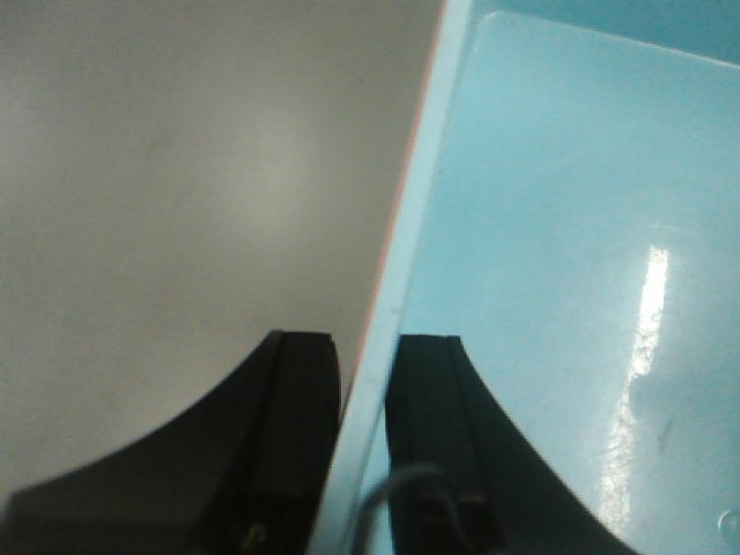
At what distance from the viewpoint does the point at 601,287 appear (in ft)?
0.63

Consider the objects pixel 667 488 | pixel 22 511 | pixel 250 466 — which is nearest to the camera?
pixel 22 511

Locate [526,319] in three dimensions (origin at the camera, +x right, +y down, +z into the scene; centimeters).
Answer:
(5.7, 2.3, 19.3)

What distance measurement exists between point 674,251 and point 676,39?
74 millimetres

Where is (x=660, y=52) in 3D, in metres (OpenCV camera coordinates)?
(0.108, -0.071, 0.205)

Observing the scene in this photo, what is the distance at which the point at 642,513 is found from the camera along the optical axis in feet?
0.59

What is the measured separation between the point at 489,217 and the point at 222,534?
156 mm

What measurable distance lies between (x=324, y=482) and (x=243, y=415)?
15 mm

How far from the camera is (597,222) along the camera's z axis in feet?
0.65

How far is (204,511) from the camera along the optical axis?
0.195 feet

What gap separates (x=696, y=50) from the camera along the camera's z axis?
8.00 inches

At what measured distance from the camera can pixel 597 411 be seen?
186 mm

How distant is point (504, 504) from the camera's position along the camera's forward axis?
0.07 m

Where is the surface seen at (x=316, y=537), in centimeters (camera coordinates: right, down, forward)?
(-0.5, 3.9, 7.8)

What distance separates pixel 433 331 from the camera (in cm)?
19.5

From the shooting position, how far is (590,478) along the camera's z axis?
0.601 ft

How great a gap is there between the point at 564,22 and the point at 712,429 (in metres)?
0.15

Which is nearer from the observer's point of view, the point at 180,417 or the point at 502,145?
the point at 180,417

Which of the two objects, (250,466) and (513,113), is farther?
(513,113)

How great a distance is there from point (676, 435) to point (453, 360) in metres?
0.12

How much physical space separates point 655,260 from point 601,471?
71 mm

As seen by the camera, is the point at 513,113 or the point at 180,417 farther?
the point at 513,113

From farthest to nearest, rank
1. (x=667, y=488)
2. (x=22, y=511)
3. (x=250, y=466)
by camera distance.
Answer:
(x=667, y=488) > (x=250, y=466) > (x=22, y=511)
